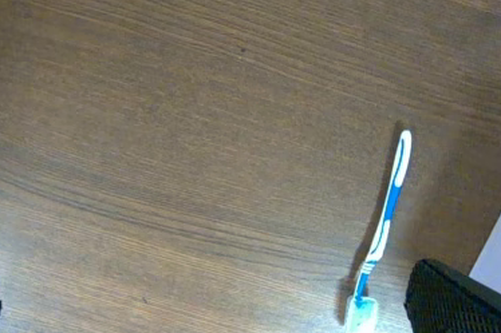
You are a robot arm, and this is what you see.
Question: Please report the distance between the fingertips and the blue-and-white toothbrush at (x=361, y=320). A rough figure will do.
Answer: 14 in.

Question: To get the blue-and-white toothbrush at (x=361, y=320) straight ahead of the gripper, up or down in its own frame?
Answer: Down.

